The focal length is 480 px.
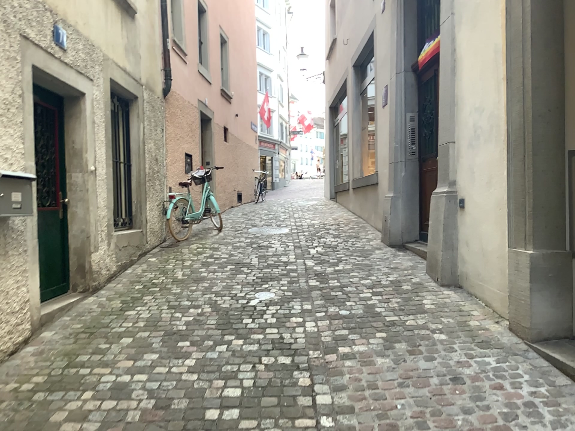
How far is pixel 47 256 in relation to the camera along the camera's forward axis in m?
4.08

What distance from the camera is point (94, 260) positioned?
4.63 m

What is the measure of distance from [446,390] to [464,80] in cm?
283

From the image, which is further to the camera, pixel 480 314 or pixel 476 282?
pixel 476 282

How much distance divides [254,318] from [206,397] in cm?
123

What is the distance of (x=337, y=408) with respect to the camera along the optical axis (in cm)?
245

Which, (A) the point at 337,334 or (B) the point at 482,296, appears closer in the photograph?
(A) the point at 337,334

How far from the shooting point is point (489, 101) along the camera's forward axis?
3.70 metres

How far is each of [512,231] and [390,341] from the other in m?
1.11

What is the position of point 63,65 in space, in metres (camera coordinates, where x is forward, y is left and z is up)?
(3.94, 1.81, 1.24)

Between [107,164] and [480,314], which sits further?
[107,164]

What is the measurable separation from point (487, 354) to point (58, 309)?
330 cm

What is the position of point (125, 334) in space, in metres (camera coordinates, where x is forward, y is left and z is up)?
(3.48, 1.14, -0.86)

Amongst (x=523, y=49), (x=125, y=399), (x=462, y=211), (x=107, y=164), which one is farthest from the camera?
(x=107, y=164)

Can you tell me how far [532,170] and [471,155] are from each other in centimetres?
101

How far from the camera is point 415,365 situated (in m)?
2.86

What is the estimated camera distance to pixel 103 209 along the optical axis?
482 centimetres

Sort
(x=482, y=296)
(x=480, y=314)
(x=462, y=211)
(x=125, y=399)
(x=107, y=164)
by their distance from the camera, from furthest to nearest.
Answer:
(x=107, y=164) > (x=462, y=211) > (x=482, y=296) > (x=480, y=314) > (x=125, y=399)

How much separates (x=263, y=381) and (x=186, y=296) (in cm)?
186

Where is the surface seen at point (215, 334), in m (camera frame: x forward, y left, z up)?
(3.47, 0.49, -0.86)

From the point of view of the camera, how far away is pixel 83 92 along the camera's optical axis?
446cm

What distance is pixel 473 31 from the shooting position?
4059 millimetres

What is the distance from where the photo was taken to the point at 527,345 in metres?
3.04
